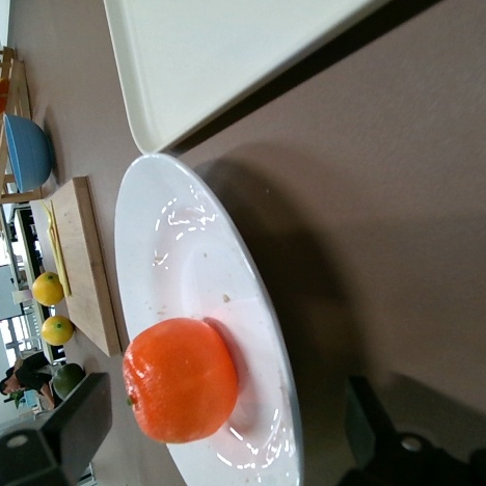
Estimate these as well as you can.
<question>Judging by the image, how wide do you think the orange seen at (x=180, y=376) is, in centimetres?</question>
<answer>Roughly 6 cm.</answer>
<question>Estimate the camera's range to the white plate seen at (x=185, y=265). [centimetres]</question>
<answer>About 27 cm.</answer>
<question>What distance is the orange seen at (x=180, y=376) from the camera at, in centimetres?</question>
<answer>About 21 cm from the camera.</answer>
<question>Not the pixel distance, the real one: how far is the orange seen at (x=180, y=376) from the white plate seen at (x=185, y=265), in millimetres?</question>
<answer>80 mm</answer>
